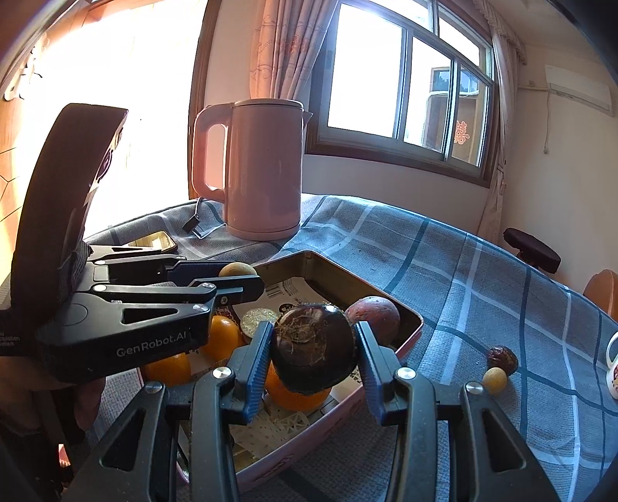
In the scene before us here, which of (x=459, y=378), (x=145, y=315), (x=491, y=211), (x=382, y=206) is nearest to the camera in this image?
(x=145, y=315)

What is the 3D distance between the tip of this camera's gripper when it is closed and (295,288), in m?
0.14

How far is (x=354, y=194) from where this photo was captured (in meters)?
1.26

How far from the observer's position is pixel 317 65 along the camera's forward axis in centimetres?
82.4

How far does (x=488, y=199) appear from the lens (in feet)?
5.67

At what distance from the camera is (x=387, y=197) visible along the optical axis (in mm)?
1353

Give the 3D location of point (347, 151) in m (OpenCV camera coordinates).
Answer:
(0.183, -0.591, 1.115)

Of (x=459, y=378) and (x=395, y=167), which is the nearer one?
(x=459, y=378)

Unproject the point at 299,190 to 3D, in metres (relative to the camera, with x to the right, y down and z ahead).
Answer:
(-0.021, -0.130, 0.391)

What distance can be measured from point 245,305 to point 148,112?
1070 millimetres

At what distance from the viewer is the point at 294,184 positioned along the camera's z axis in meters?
0.37

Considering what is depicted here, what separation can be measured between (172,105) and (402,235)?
1056mm

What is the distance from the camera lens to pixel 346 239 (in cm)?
38.4

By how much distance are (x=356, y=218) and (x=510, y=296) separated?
0.965 ft

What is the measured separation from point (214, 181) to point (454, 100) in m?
1.73

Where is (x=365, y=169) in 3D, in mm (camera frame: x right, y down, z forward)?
(296, -531, 1204)

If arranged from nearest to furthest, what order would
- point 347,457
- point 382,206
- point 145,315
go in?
point 145,315 → point 347,457 → point 382,206

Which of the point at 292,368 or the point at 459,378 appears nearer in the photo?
the point at 292,368

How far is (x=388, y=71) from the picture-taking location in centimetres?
101.4

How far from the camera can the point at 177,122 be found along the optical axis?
0.78 metres

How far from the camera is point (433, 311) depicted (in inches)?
10.12

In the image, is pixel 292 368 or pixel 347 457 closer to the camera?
pixel 292 368

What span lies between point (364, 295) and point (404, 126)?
142.9 cm

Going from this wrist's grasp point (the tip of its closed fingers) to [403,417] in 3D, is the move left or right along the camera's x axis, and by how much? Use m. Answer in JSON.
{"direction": "right", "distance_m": 0.028}

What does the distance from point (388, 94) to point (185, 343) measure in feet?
5.14

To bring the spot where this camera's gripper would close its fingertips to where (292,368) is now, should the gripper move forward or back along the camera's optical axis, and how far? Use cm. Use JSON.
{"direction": "back", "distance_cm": 3.4}

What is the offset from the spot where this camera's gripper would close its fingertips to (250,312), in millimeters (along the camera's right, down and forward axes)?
(-52, 2, 59)
